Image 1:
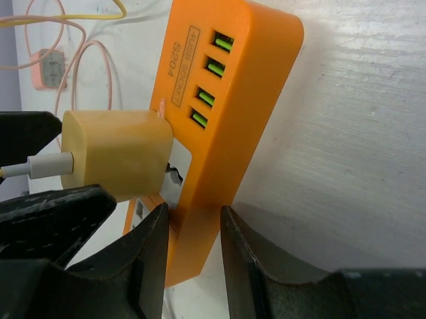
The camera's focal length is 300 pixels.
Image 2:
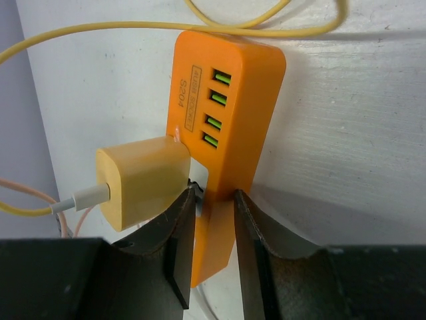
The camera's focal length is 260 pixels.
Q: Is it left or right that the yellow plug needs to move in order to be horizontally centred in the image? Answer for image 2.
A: Right.
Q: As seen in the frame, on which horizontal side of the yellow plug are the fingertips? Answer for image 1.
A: Right.
